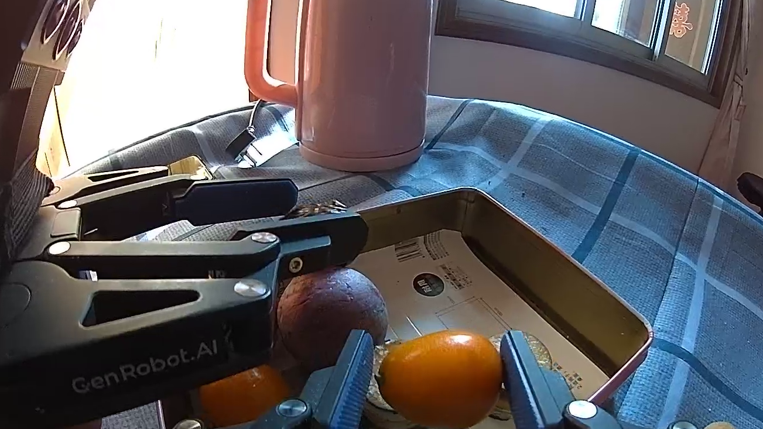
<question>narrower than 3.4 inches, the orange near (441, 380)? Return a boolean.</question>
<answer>true</answer>
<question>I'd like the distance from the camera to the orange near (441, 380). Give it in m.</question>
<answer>Roughly 0.102 metres from the viewpoint.</answer>
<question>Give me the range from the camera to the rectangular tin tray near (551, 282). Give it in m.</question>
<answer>The camera is 0.199 metres from the rectangular tin tray near (551, 282).</answer>
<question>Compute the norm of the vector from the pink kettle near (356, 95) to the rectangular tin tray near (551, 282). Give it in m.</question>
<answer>Estimated: 0.236 metres.</answer>
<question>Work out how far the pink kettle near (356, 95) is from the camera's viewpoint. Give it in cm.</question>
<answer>Approximately 30.5 centimetres.</answer>
